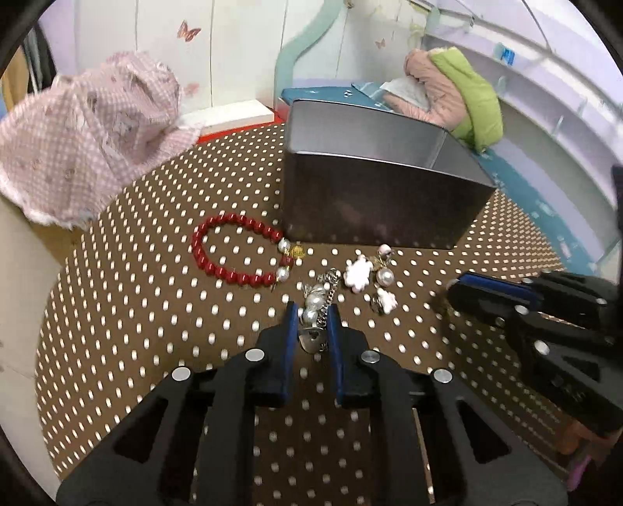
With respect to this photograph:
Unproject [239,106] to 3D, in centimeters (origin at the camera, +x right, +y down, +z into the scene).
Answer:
(-39.3, -78.7, 108.9)

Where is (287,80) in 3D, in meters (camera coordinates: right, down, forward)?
(-0.145, -1.004, 1.146)

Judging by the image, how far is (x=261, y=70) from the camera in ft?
3.441

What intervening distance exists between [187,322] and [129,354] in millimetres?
44

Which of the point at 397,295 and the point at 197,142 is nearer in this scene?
the point at 397,295

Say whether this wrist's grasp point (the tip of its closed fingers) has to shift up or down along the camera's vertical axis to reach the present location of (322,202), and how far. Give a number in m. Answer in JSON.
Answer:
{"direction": "up", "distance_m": 0.062}

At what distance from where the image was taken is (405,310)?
0.136 m

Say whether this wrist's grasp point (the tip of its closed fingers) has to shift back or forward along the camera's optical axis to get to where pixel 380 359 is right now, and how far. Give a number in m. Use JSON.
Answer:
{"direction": "back", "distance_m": 0.055}

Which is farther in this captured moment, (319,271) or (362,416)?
(319,271)

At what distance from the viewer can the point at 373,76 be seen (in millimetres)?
1337

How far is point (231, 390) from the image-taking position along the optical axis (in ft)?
0.197

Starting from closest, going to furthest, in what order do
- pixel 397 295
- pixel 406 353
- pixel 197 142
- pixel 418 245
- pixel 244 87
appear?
pixel 406 353 → pixel 397 295 → pixel 418 245 → pixel 197 142 → pixel 244 87

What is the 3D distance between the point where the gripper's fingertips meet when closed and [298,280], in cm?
2.2

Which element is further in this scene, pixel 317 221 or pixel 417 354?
pixel 317 221

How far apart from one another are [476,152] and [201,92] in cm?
158.4

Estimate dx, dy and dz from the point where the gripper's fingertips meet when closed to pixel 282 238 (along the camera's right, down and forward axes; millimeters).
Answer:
(-19, -43, 23)

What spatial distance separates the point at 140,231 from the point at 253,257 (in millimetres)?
98

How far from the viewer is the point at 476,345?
12.2 cm

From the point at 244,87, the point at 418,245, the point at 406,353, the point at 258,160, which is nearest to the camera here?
the point at 406,353

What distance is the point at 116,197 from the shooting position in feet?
0.552

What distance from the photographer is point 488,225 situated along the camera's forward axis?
20.0cm

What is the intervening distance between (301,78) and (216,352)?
1.533m

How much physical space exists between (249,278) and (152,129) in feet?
3.038

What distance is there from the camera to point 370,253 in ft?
0.527

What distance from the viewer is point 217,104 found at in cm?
109.8

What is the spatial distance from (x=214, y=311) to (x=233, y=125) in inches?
43.66

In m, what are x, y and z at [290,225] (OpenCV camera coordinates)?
(-0.013, -0.016, 0.149)
